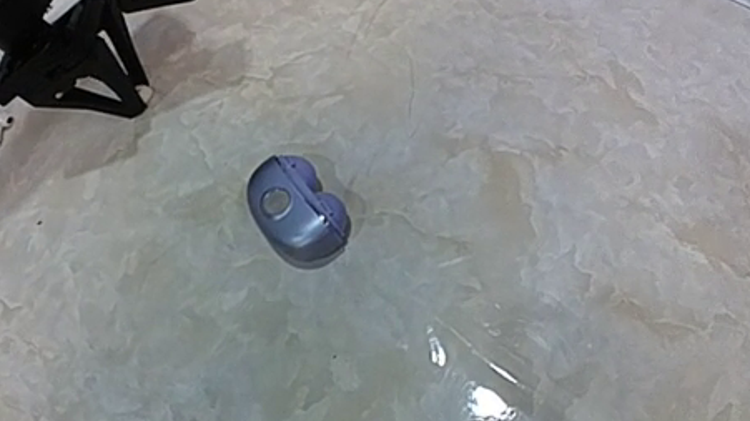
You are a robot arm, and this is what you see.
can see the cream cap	NO.
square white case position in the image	No square white case visible.
